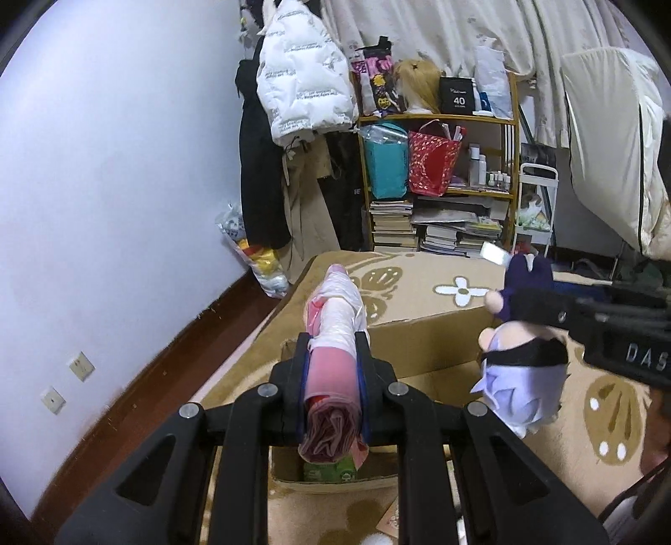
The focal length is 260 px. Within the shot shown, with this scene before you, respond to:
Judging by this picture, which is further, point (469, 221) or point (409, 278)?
point (469, 221)

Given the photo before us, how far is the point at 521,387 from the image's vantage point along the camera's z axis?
0.093m

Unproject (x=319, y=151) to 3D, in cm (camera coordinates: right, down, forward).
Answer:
(-5.4, -52.8, 103.5)

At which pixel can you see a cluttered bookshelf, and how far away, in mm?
[440, 167], 891 mm

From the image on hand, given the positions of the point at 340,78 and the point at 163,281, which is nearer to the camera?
the point at 340,78

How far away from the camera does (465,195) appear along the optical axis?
1.000 m

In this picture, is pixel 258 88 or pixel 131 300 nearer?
pixel 258 88

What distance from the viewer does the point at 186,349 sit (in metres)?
0.993

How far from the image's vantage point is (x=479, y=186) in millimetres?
972

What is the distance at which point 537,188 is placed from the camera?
3.263ft

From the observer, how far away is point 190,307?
1.035 meters

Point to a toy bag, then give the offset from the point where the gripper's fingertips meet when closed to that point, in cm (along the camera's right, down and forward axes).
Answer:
(256,255), offset (-34.4, -11.6, 101.3)

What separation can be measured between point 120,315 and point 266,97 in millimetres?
928

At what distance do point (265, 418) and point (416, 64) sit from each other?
122.4 cm

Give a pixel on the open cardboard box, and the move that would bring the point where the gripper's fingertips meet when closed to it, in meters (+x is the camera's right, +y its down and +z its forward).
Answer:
(424, 335), offset (0.100, 0.032, 0.131)

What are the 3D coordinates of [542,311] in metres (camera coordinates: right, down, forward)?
(0.113, 0.020, 0.103)

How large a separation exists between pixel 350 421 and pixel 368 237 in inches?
47.34

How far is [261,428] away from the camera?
62 millimetres

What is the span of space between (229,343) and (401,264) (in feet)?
2.863

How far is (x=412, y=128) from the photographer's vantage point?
932 millimetres
